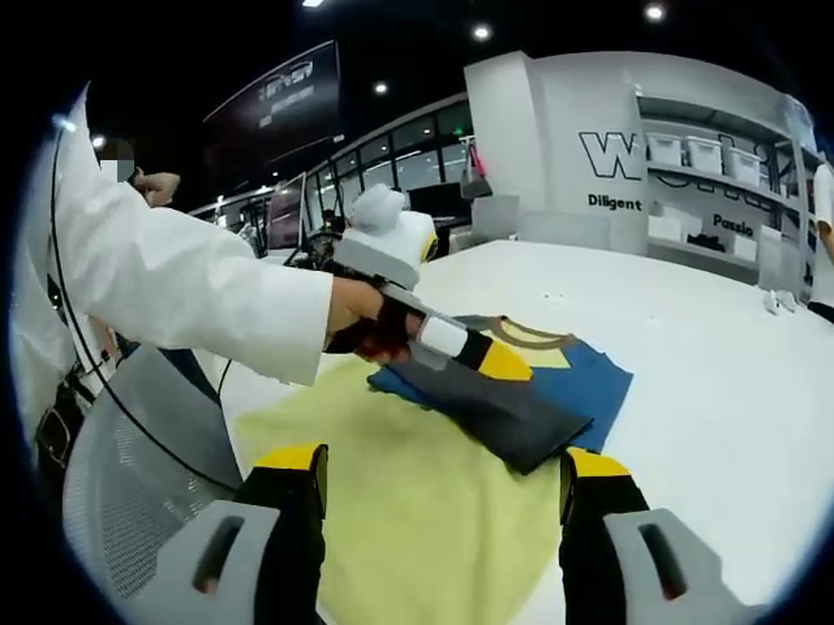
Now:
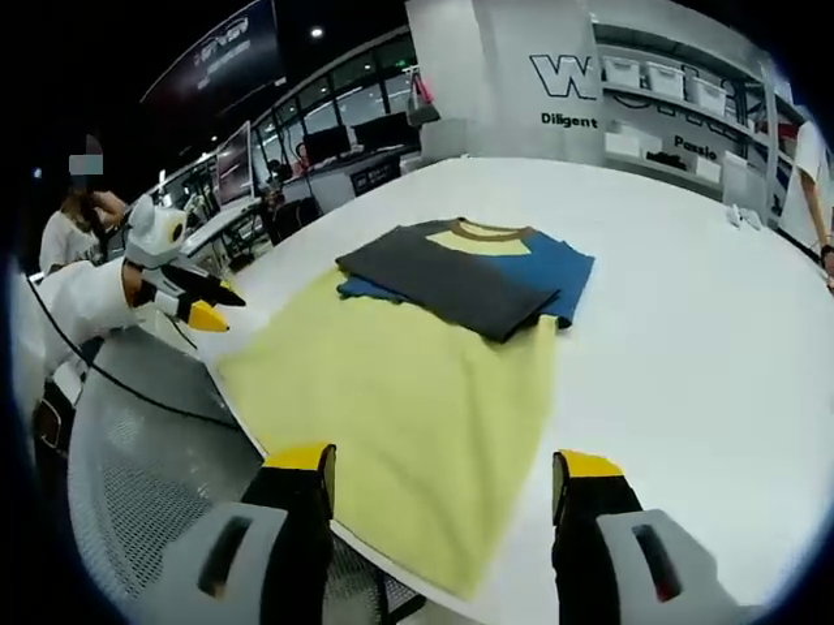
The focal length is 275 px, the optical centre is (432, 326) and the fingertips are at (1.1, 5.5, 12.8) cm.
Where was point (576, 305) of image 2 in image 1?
[608, 433]
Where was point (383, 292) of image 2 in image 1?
[413, 393]
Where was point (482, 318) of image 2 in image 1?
[509, 444]
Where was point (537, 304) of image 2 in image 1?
[568, 435]
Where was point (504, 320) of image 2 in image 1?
[532, 450]
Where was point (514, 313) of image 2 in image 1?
[542, 442]
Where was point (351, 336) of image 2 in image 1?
[372, 436]
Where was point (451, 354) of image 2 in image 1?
[470, 480]
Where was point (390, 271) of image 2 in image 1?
[423, 371]
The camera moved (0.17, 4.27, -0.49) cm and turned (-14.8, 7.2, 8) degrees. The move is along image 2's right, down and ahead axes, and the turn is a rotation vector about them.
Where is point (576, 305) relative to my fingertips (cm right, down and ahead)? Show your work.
Match in image 1: (608, 433)
Lens distortion: too large to triangulate
Estimated depth ≈ 24.5 cm
Right of the camera ≈ 14.2 cm
Down from the camera ≈ -2.1 cm
Offset = (right, down, depth) − fingertips = (14.2, -2.1, 24.5) − (1.1, 5.5, 12.8) = (13.1, -7.6, 11.7) cm
If I closed now, would that point be between the fingertips? no
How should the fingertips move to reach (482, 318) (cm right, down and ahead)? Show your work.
Match in image 1: (509, 444)
Lens distortion: too large to triangulate
Estimated depth ≈ 25.5 cm
Right of the camera = (x − centre x) × depth ÷ focal length = (482 − 432) × 25.5 ÷ 275 = 4.6 cm
Down from the camera = (y − centre y) × depth ÷ focal length = (318 − 326) × 25.5 ÷ 275 = -0.7 cm
Offset = (right, down, depth) − fingertips = (4.6, -0.7, 25.5) − (1.1, 5.5, 12.8) = (3.5, -6.2, 12.7) cm
If I closed now, would that point be between the fingertips? no
